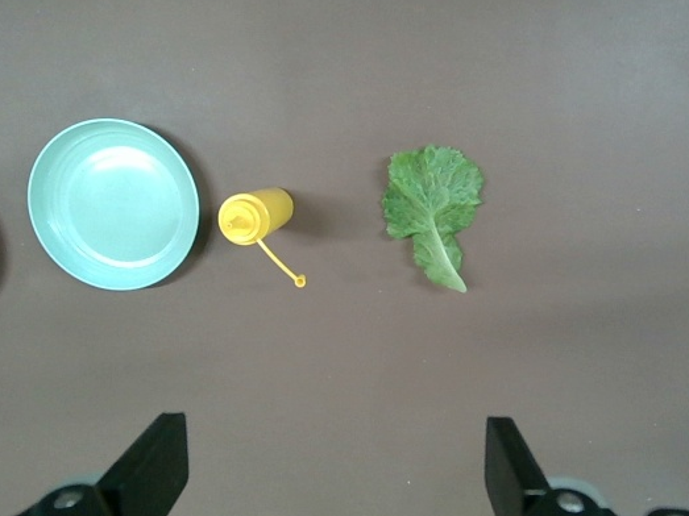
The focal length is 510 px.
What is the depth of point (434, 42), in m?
0.57
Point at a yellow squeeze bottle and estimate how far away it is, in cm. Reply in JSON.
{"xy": [249, 215], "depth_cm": 45.7}
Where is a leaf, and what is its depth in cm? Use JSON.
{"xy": [431, 198], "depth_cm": 58.5}
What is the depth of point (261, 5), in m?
0.57
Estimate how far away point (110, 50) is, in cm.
57.8
